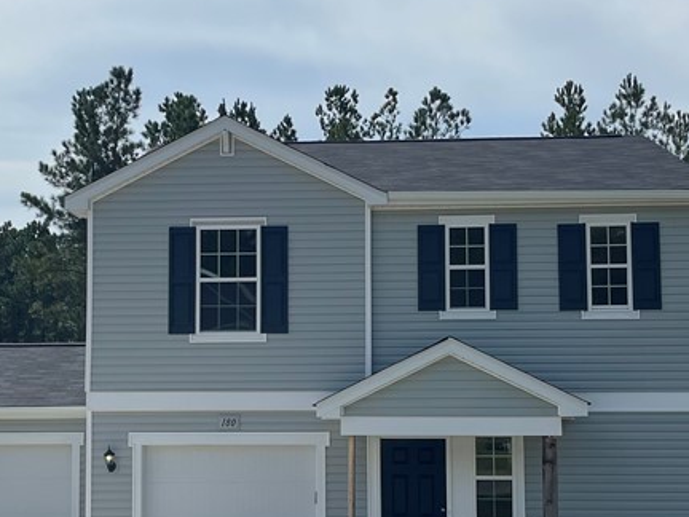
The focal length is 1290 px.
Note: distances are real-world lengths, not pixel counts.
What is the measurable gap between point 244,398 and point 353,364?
155cm

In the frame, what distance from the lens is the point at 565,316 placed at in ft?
58.3

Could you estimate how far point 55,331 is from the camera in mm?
44765

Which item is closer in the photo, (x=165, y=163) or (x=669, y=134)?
(x=165, y=163)

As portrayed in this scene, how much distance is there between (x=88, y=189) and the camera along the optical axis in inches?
714

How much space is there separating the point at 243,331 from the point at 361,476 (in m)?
2.56

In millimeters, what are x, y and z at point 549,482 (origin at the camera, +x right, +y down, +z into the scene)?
(2590, 2840, 16343)

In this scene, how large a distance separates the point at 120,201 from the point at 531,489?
689 cm

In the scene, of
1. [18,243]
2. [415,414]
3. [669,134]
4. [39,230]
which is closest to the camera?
[415,414]

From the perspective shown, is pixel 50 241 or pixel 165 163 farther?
pixel 50 241

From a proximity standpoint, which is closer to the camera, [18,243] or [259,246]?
[259,246]

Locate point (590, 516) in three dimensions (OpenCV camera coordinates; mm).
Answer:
(3302, 3460, 17332)

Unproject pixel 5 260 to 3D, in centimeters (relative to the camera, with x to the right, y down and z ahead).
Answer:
(-1493, 11, 5632)

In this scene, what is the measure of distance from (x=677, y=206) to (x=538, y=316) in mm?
2409

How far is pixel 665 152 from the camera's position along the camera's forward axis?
65.0 feet

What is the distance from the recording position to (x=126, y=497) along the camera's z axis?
57.4 ft

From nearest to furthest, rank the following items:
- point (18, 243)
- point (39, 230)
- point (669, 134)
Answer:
point (669, 134), point (39, 230), point (18, 243)

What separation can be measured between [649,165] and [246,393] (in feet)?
21.9

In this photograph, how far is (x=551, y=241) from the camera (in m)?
18.0

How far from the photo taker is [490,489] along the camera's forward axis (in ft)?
57.3

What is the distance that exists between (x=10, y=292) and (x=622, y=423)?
4095 centimetres

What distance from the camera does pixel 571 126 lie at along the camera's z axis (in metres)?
37.8

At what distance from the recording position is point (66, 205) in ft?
58.8
